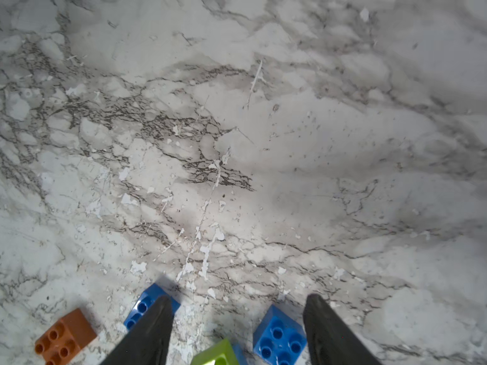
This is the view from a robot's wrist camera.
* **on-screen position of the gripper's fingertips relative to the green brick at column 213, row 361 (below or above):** Above.
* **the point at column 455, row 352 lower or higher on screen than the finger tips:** Lower.
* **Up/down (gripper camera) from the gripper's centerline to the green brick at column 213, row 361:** Down.
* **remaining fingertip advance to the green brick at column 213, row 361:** 2 centimeters.
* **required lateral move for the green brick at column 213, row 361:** Left.
